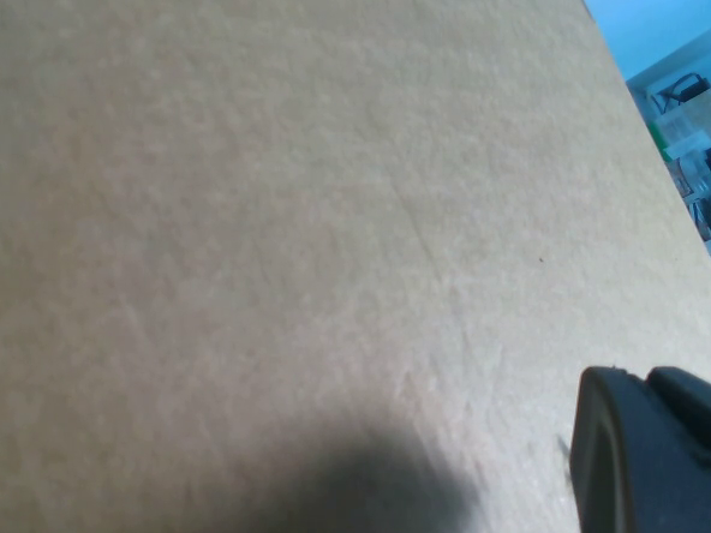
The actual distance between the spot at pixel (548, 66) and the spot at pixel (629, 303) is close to 0.085 metres.
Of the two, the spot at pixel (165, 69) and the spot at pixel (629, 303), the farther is the spot at pixel (629, 303).
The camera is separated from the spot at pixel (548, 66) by 0.244 metres.
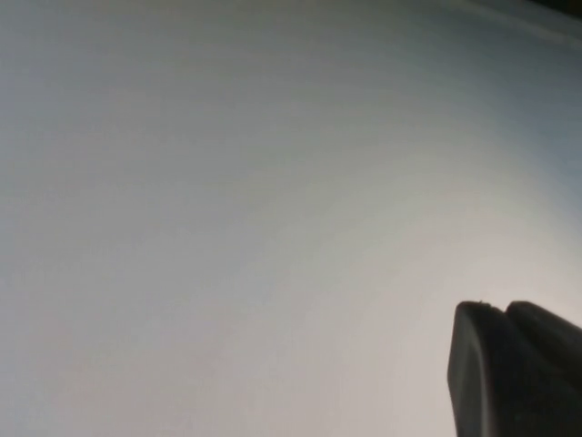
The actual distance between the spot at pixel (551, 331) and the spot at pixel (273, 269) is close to 0.289 metres.
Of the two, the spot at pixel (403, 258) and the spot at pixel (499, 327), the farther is the spot at pixel (403, 258).
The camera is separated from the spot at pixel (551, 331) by 0.101 metres.
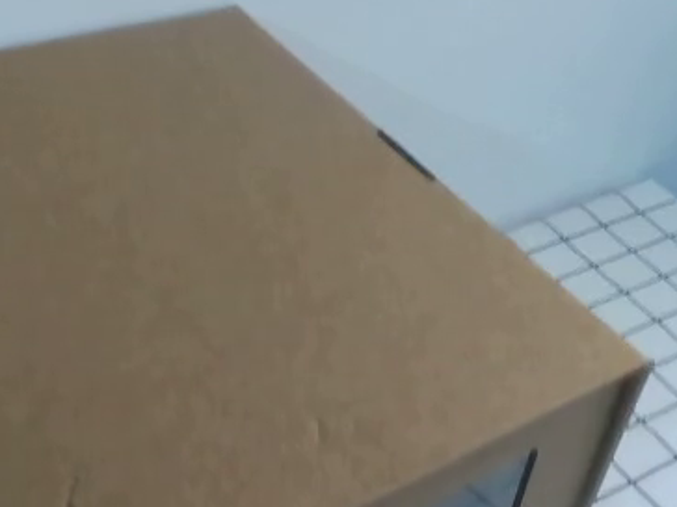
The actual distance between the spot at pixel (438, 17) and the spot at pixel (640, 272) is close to 0.321 metres.
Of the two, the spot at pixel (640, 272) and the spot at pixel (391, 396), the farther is the spot at pixel (640, 272).
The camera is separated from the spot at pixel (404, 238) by 0.536 metres.
